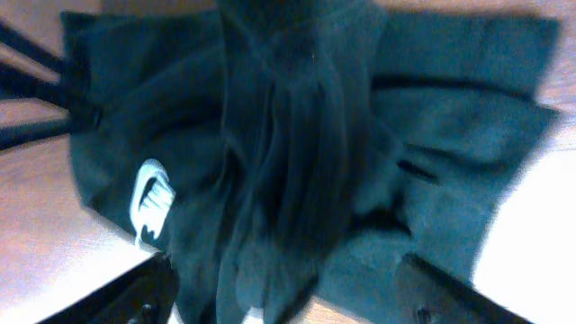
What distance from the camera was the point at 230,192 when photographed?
146 millimetres

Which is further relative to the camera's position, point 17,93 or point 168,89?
point 168,89

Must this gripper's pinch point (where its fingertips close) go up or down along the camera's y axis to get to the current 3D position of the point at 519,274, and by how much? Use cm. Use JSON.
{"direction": "down", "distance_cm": 1.9}

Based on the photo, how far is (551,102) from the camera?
121 millimetres

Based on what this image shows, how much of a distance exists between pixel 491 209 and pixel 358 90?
0.269 ft

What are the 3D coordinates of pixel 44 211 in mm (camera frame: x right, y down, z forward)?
(-233, 49, 280)

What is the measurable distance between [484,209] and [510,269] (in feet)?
0.110

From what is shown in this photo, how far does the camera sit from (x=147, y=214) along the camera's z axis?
0.162m

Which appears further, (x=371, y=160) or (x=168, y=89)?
(x=168, y=89)

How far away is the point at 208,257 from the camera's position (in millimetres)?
154

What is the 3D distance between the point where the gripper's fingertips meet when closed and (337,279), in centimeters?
8.2

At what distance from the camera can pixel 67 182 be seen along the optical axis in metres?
0.258

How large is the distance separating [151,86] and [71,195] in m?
0.164

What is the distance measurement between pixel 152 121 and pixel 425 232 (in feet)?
0.518

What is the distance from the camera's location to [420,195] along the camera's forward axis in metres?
0.138

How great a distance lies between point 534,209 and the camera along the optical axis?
13.0 cm

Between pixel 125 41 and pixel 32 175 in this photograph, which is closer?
pixel 125 41

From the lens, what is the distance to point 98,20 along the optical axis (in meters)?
0.178

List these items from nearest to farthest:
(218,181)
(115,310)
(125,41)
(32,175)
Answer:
(115,310), (218,181), (125,41), (32,175)

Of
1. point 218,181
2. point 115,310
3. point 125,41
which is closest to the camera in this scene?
point 115,310

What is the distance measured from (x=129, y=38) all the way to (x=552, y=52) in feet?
0.678

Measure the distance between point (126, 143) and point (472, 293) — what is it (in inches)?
7.11

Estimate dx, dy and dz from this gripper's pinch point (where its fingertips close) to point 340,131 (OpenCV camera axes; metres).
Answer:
(0.026, -0.048, 0.039)

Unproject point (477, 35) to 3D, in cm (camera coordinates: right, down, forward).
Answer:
(8.1, -5.3, 12.2)

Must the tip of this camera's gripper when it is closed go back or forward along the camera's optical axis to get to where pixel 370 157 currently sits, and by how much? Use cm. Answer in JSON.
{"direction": "forward", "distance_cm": 4.5}

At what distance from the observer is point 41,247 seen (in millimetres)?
294

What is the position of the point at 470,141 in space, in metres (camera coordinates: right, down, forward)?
(0.080, -0.008, 0.125)
